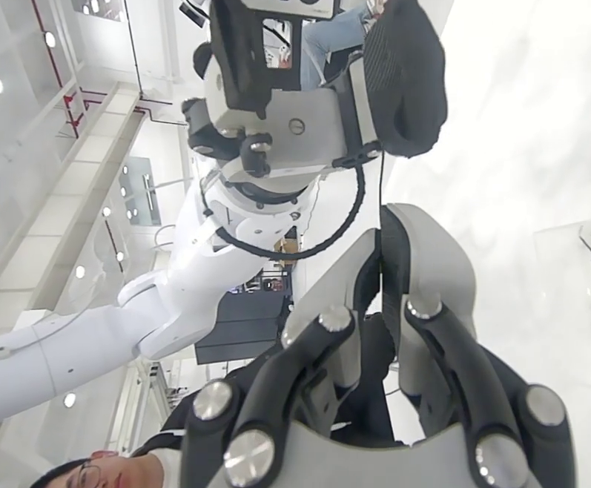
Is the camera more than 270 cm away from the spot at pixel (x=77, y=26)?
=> yes
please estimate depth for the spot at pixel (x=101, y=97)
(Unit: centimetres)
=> 667.9 cm
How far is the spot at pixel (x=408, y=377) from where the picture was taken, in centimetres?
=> 8.5 cm
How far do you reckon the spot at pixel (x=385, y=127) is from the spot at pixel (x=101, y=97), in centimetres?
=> 771.7 cm
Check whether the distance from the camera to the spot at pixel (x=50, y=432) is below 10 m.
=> yes
